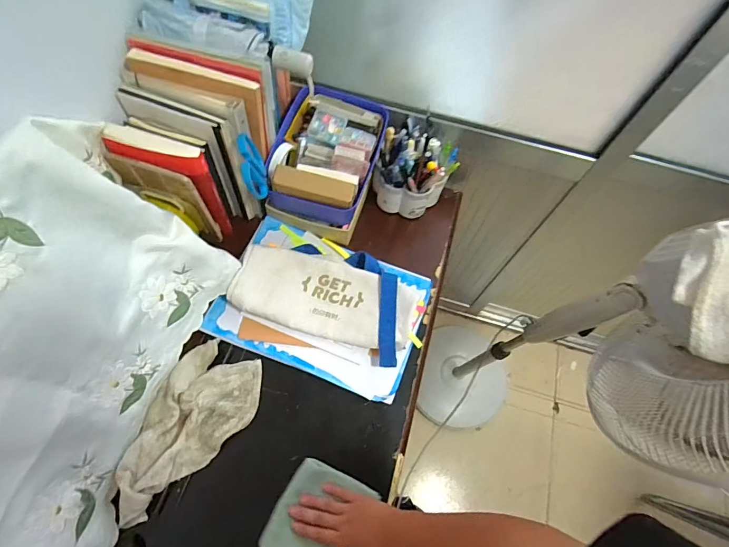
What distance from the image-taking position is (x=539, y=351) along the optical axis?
5.121 feet

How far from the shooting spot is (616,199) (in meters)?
0.965

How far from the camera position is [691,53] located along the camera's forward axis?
557mm

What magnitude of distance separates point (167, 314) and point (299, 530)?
391mm

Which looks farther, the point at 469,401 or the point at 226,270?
the point at 469,401

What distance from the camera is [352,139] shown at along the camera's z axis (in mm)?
751

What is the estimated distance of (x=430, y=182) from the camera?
769 mm

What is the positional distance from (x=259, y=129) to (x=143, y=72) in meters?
0.187

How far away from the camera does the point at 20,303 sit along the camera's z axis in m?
0.469

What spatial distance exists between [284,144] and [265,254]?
0.697ft

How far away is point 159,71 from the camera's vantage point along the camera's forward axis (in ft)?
1.976

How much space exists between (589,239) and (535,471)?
0.843 metres

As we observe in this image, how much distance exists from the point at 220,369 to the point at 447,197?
59.6 centimetres

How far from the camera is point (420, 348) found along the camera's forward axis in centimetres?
73.4

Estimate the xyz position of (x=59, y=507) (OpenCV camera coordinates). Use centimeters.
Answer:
(-39.6, 30.3, 50.8)

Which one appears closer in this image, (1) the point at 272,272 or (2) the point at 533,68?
(1) the point at 272,272

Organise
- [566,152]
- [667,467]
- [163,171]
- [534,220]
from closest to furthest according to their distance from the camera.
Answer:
1. [667,467]
2. [163,171]
3. [566,152]
4. [534,220]

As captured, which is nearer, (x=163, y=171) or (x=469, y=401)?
(x=163, y=171)

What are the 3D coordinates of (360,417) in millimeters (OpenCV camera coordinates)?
(-6, 248, 671)

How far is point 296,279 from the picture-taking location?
0.733m

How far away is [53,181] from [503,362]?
4.804 feet

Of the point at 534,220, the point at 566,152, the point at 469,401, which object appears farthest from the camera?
the point at 469,401

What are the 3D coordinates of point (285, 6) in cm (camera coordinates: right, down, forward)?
(-12.4, -42.2, 61.8)
